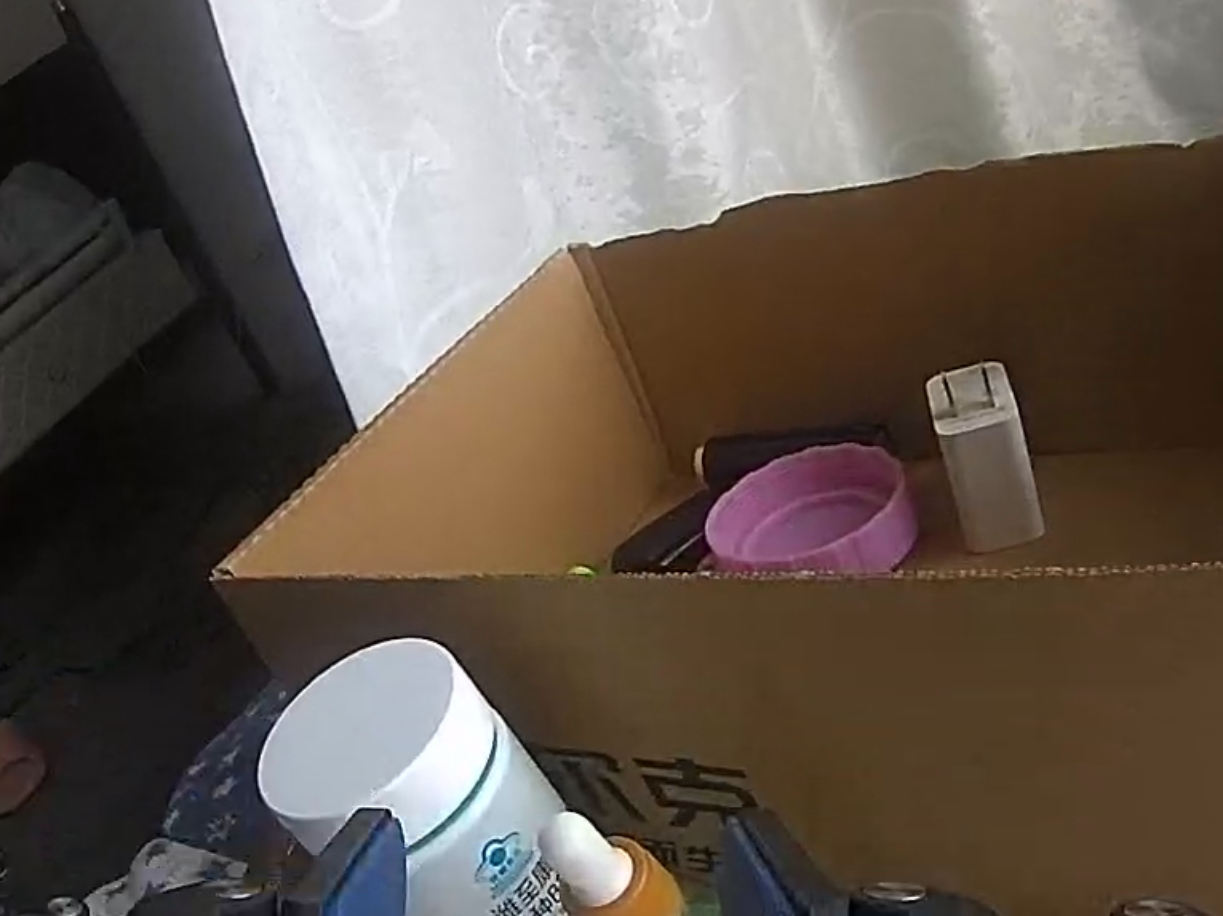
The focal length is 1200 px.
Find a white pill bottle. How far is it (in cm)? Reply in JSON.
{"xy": [442, 846], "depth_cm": 23.7}
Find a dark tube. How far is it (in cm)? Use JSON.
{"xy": [752, 451], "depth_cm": 46.2}
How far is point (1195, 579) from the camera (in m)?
0.173
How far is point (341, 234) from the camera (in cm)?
56.7
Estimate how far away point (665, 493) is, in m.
0.500
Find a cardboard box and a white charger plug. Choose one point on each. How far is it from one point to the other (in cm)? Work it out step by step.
Cardboard box: at (1057, 726), depth ≈ 20.7 cm
White charger plug: at (977, 454), depth ≈ 36.2 cm
Difference in the image plane ≈ 7.5 cm
Depth difference = 36.2 − 20.7 = 15.5 cm
Total distance = √(difference in the image plane² + depth difference²) = √(7.5² + 15.5²) = 17.2 cm
